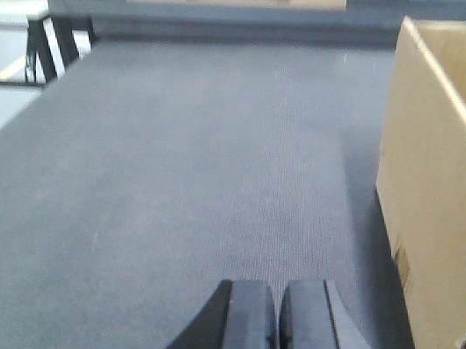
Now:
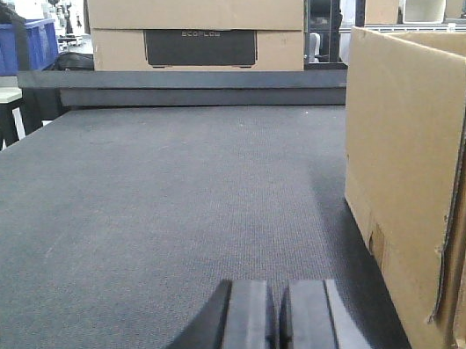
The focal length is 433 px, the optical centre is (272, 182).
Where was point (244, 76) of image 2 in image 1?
[281, 11]
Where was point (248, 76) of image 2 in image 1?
[285, 12]
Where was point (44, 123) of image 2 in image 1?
[79, 52]
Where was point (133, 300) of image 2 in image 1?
[173, 301]
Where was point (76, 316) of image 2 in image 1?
[125, 315]
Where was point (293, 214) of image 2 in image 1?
[323, 204]
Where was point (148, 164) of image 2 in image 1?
[182, 127]
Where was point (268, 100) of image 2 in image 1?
[305, 39]
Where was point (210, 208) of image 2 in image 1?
[243, 191]
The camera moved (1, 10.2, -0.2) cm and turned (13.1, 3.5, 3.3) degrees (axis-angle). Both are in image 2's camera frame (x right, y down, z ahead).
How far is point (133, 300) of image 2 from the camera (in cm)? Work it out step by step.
Match in image 1: (173, 301)
Lens distortion: small
Without the rotation = (173, 301) rotated by (-13.1, -3.5, -3.3) degrees = (144, 427)
Shift in y = 427 − 300 = 127 px
Pixels from centre = 427 − 182 = 245 px
Depth = (focal length × move down − pixels from centre × move ahead) ÷ shift = (433 × 10.2 − 245 × (-0.2)) ÷ 127 = (4416.6 − (-49)) ÷ 127 = 4465.6 ÷ 127 = 35.2 cm
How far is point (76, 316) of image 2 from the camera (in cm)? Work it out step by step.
Match in image 1: (125, 315)
Lens distortion: small
Without the rotation = (125, 315) rotated by (-13.1, -3.5, -3.3) degrees = (89, 449)
Shift in y = 449 − 316 = 133 px
Pixels from centre = 449 − 182 = 267 px
Depth = (focal length × move down − pixels from centre × move ahead) ÷ shift = (433 × 10.2 − 267 × (-0.2)) ÷ 133 = (4416.6 − (-53.4)) ÷ 133 = 4470 ÷ 133 = 33.6 cm
